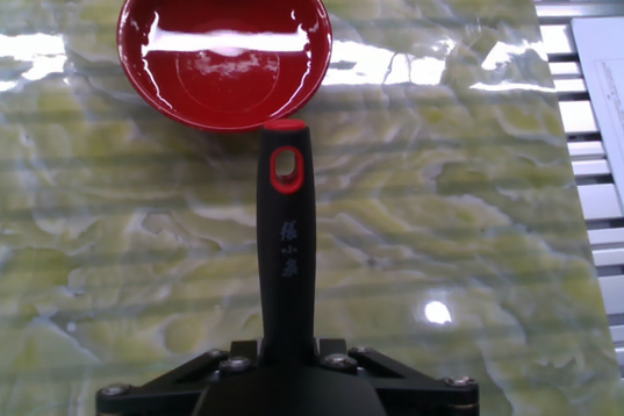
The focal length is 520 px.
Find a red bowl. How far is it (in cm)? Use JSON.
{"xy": [223, 56], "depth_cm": 44.5}
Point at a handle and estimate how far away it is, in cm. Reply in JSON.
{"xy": [286, 193], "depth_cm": 14.1}
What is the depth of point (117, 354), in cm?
38.0
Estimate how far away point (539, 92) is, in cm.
48.0
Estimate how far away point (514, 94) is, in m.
0.476
